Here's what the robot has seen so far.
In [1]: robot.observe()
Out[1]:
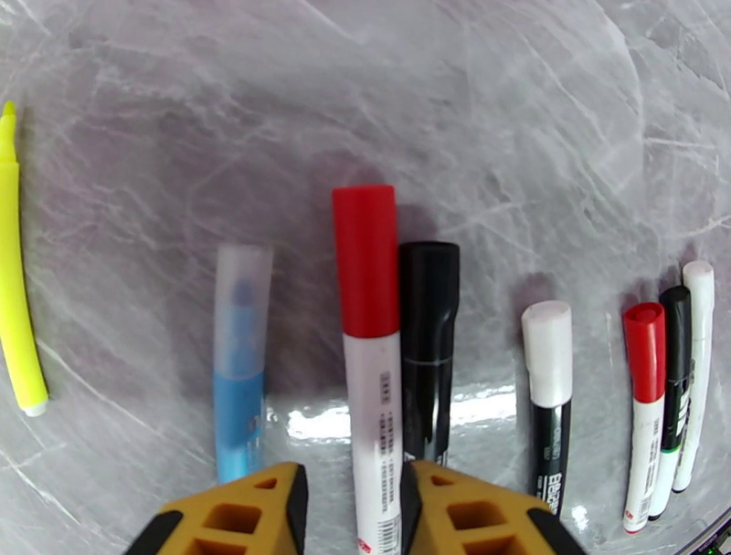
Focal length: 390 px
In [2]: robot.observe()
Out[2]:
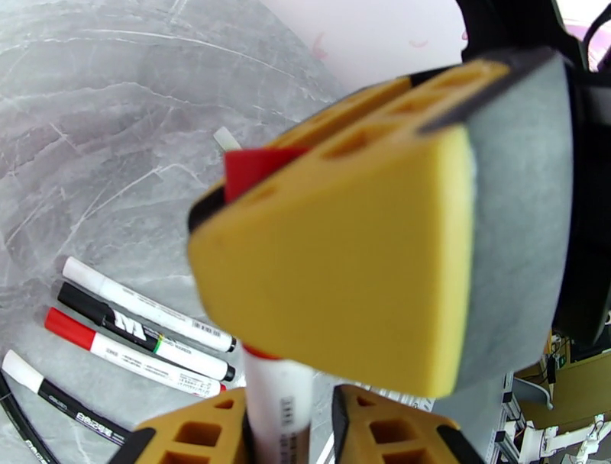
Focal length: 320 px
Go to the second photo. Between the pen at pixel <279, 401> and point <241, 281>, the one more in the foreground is point <241, 281>.
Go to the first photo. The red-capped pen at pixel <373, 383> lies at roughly four inches from the camera.
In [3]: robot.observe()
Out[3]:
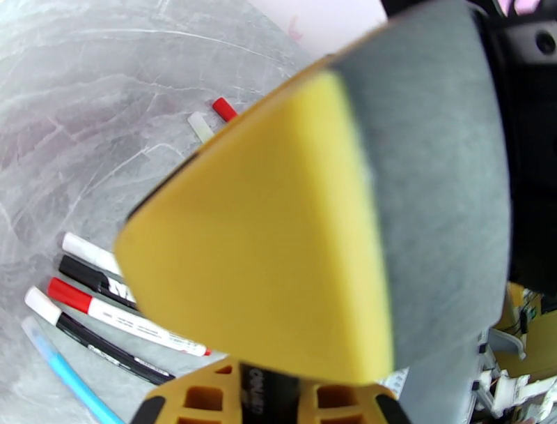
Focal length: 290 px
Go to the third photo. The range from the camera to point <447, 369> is eighteen inches.
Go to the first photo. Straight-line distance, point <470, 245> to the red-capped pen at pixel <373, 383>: two inches.
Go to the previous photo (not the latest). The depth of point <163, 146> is ten inches.
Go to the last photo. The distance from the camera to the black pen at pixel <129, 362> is seven inches.
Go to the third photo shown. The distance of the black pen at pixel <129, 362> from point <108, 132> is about eight inches.
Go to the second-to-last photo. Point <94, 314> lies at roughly seven inches from the camera.
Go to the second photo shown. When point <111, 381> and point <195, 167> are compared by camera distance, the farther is point <195, 167>.
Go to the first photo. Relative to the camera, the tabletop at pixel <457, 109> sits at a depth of four inches.
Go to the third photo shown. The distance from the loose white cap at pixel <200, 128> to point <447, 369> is twenty-four inches.
